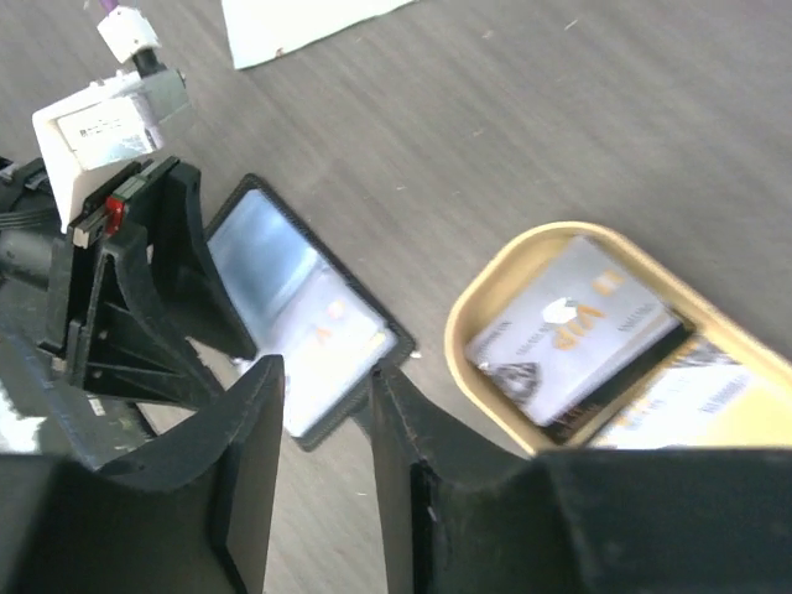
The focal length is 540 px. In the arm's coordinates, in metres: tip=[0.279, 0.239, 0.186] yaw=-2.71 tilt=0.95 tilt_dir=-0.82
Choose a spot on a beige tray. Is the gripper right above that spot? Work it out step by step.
Beige tray: pixel (786, 415)
Spot straight below the gripper: (446, 337)
Offset right in the image ≈ 0.157 m
Offset up in the image ≈ -0.032 m
Image right, in the arm's axes = (cos(yaw), sin(yaw)) = (cos(-2.71), sin(-2.71)) = (-0.908, -0.418)
Image up, in the arm's axes = (-sin(yaw), cos(yaw)) = (0.418, -0.908)
Move = offset right * image right + offset up * image up = 0.157 * (-0.908, -0.418) + (-0.032) * (0.418, -0.908) = (-0.156, -0.037) m
Target = tip + move = (0.279, 0.239) + (-0.156, -0.037) = (0.123, 0.202) m
Distance to move = sqrt((-0.156)^2 + (-0.037)^2) = 0.160 m
Lined up (within 0.02 m)? 0.160 >= 0.02, so no
